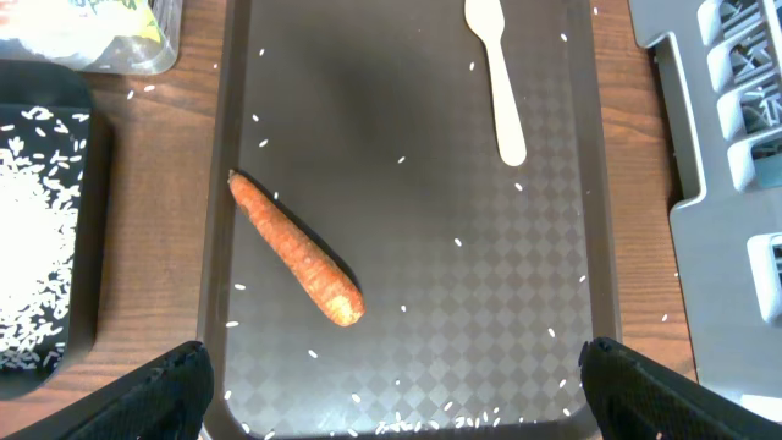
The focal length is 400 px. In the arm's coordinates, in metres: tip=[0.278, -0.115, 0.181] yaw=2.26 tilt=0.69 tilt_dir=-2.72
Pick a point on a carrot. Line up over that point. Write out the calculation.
Carrot: at (326, 285)
Spot straight below the gripper: (336, 323)
Error right in the picture: about -0.008 m
Error up in the picture: about 0.023 m
Picture right, in the arm's axes = (cos(yaw), sin(yaw)) = (cos(2.26), sin(2.26)) = (-0.636, 0.772)
Picture up, in the arm's axes = (-sin(yaw), cos(yaw)) = (-0.772, -0.636)
Move = error right * picture right + error up * picture up = -0.008 * (-0.636, 0.772) + 0.023 * (-0.772, -0.636) = (-0.013, -0.021) m
Goal = tip + move = (0.278, -0.115) + (-0.013, -0.021) = (0.265, -0.136) m
Distance to move = sqrt((-0.013)^2 + (-0.021)^2) = 0.025 m
Already lined up (within 0.02 m)? 0.025 >= 0.02, so no
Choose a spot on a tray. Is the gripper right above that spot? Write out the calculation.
Tray: at (354, 84)
Spot straight below the gripper: (336, 323)
Error right in the picture: about 0.008 m
Error up in the picture: about 0.178 m
Picture right, in the arm's axes = (cos(yaw), sin(yaw)) = (cos(2.26), sin(2.26)) = (-0.636, 0.772)
Picture up, in the arm's axes = (-sin(yaw), cos(yaw)) = (-0.772, -0.636)
Move = error right * picture right + error up * picture up = 0.008 * (-0.636, 0.772) + 0.178 * (-0.772, -0.636) = (-0.143, -0.107) m
Goal = tip + move = (0.278, -0.115) + (-0.143, -0.107) = (0.135, -0.222) m
Distance to move = sqrt((-0.143)^2 + (-0.107)^2) = 0.179 m
Lined up (within 0.02 m)? 0.179 >= 0.02, so no
